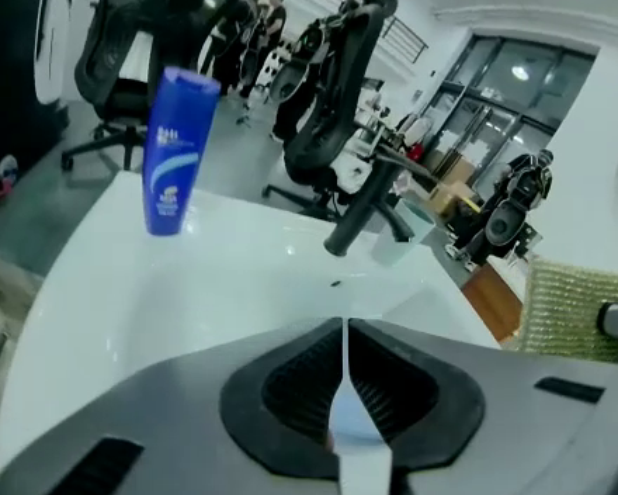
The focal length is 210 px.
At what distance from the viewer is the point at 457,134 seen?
133.59 inches

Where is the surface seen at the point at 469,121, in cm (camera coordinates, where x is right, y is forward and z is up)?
(327.8, 311.7, 254.9)

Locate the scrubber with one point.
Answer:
(575,308)

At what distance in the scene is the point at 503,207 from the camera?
1712mm

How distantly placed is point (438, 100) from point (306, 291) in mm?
5698

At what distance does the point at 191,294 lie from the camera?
0.251 m

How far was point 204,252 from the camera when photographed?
257 millimetres

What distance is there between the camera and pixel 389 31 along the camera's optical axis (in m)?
3.220

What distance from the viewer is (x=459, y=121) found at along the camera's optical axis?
3.316 metres

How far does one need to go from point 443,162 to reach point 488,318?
13.071 ft

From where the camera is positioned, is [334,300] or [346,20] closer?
[334,300]

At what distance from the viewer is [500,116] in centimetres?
256.1

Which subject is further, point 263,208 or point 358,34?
point 358,34

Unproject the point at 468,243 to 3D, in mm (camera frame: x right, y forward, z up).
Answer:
(2027, 2266, -8)

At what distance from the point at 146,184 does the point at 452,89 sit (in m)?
5.816

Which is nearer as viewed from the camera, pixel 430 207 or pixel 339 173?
pixel 339 173

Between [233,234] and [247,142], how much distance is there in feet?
5.708

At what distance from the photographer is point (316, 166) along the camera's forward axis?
28.63 inches
